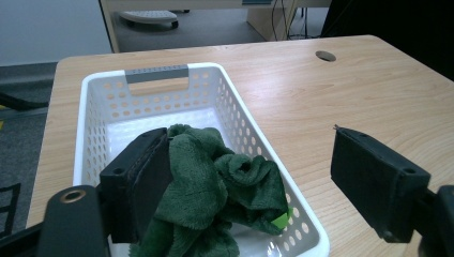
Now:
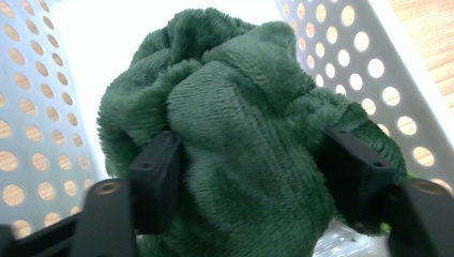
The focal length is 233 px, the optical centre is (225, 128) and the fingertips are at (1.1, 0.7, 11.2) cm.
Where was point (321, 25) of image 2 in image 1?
[241, 136]
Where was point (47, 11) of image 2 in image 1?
[103, 126]
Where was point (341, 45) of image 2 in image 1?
[248, 144]
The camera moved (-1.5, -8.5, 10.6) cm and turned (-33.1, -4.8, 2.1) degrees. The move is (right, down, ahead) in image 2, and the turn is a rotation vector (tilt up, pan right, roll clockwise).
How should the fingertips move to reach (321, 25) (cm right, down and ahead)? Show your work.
Same point in image 1: (241, 136)
Lens distortion: small
Corrected for the turn = (241, 136) rotated by (33.1, 4.8, -2.1) degrees = (263, -15)
Shift in x = 263 - 321 = -58 px
Pixels from centre = 263 - 225 = 38 px
Depth = (focal length · move right - pixels from centre · move ahead) / shift = (233 · (-1.5) - 38 · 10.6) / (-58) = (-349.5 - 402.8) / (-58) = -752.3 / (-58) = 13.0 cm
Right of the camera = (x - centre x) · depth / focal length = (321 - 225) · 13.0 / 233 = 5.4 cm
Down from the camera = (y - centre y) · depth / focal length = (25 - 128) · 13.0 / 233 = -5.7 cm
Offset = (right, down, depth) - fingertips = (5.4, -5.7, 13.0) - (1.1, 0.7, 11.2) = (4.3, -6.4, 1.8) cm
Is that point where the fingertips would close? no
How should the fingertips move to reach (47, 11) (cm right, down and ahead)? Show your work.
Same point in image 1: (103, 126)
Lens distortion: small
Corrected for the turn = (103, 126) rotated by (33.1, 4.8, -2.1) degrees = (105, -18)
Shift in x = 105 - 47 = 58 px
Pixels from centre = 105 - 225 = -120 px
Depth = (focal length · move right - pixels from centre · move ahead) / shift = (233 · (-1.5) - (-120) · 10.6) / 58 = (-349.5 - (-1272)) / 58 = 922.5 / 58 = 15.9 cm
Right of the camera ≈ -12.3 cm
Down from the camera ≈ -8.1 cm
Offset = (right, down, depth) - fingertips = (-12.3, -8.1, 15.9) - (1.1, 0.7, 11.2) = (-13.4, -8.8, 4.7) cm
Is that point where the fingertips would close? no
